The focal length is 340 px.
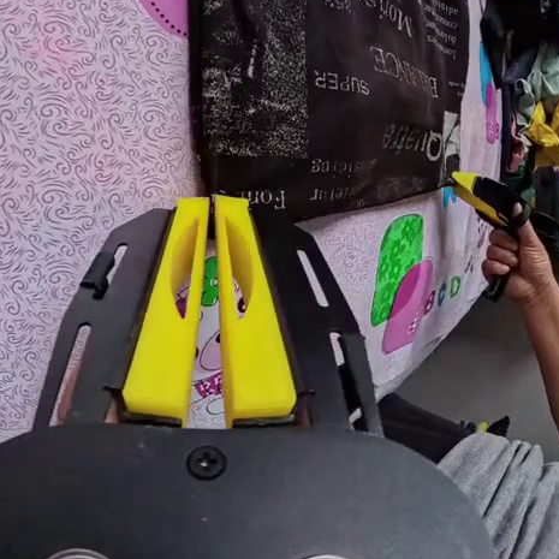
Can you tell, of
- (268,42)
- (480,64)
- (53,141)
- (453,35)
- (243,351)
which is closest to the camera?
(243,351)

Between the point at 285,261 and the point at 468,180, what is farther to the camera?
the point at 468,180

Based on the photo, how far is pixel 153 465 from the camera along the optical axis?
0.165 feet

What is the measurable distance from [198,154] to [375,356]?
33.7 cm

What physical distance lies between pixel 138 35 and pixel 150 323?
0.451 feet

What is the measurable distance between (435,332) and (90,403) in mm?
630

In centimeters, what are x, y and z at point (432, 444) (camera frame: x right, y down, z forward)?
(20.5, 21.6, 40.8)

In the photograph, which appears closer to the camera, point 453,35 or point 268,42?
point 268,42

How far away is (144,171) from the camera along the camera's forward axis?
0.493 ft

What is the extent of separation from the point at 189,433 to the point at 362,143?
25.2cm

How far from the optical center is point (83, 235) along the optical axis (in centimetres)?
14.0

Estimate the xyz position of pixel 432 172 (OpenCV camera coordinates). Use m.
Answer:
(0.183, -0.114, 0.371)

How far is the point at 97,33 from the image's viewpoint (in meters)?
0.11

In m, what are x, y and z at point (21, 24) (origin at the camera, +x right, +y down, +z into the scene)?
(-0.103, -0.103, 0.083)

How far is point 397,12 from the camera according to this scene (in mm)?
253

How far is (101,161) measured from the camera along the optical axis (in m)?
0.13

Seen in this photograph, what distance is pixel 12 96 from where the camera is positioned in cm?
9.4

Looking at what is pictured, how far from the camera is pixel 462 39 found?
0.36m

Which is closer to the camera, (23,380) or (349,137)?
(23,380)

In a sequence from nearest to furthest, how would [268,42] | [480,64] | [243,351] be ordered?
[243,351]
[268,42]
[480,64]

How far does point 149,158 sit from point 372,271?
0.813 feet

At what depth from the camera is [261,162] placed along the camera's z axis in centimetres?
18.7

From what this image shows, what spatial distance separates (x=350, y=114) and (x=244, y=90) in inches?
4.01
